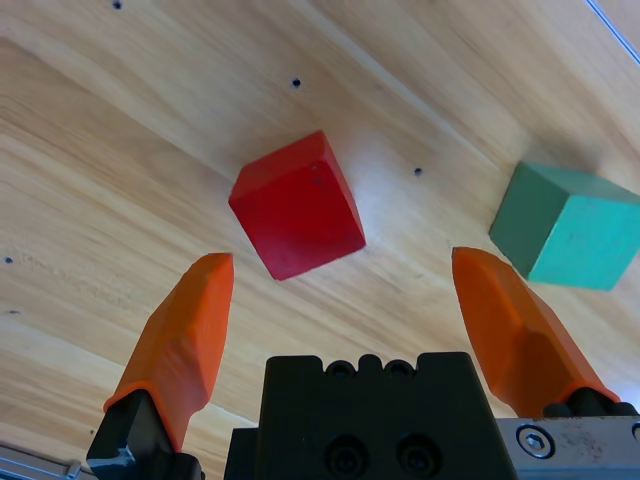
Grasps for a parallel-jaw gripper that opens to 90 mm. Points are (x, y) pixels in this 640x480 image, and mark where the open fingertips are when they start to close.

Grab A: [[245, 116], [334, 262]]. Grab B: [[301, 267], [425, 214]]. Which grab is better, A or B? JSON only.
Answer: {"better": "A", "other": "slips"}

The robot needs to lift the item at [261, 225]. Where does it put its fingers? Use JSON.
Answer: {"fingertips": [[236, 222], [367, 165]]}

